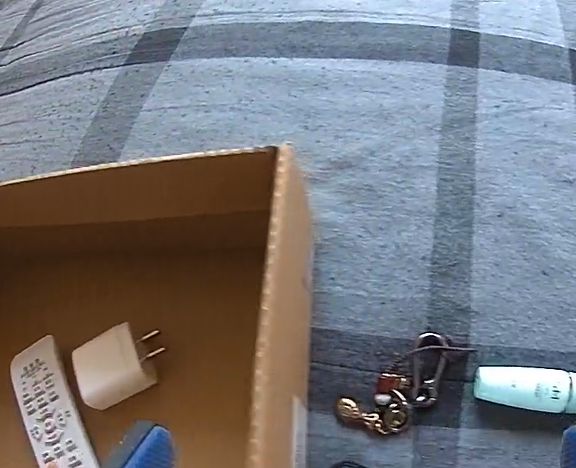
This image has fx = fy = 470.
Guess how far point [398, 400] is from the lens. (in cm) Reply in plain English.
It's 26.2 cm away.
Estimate the camera's range to point [54, 275]. (in cm) Reply in plain English.
Point [54, 275] sits about 35.6 cm away.
Between point [192, 330] and point [199, 123], how much farther out is the latter? (in cm) Reply in plain English.
Close to 8.7 cm.
Which of point [133, 62] and point [314, 123] is at the front, depth-wise? Reply in plain English.
Point [314, 123] is nearer the lens.
distance camera point [549, 290]
(in cm) Reply in plain English.
27.5 cm or so.
